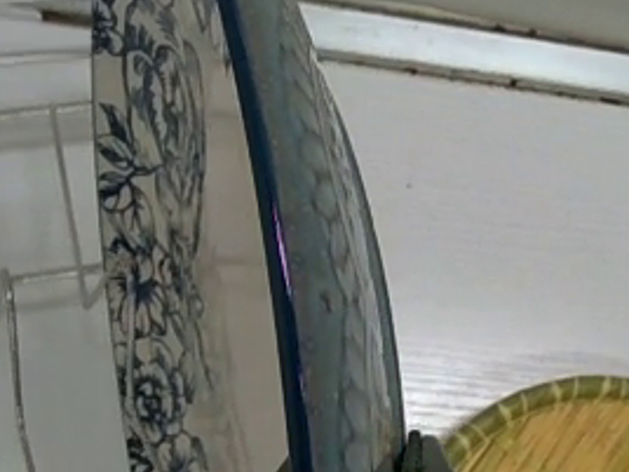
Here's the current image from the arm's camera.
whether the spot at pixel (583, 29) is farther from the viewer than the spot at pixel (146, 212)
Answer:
Yes
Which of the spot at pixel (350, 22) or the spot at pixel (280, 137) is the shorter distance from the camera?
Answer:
The spot at pixel (280, 137), it seems.
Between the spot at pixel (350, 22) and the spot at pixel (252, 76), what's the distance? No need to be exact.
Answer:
Just about 304 millimeters.
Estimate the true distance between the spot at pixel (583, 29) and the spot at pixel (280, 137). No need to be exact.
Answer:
About 354 millimeters, straight-line.
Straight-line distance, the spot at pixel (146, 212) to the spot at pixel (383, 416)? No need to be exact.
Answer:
That's roughly 137 millimeters.
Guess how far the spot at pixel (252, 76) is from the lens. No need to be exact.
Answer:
Its depth is about 112 millimeters.
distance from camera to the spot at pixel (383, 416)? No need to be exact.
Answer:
Roughly 123 millimeters.
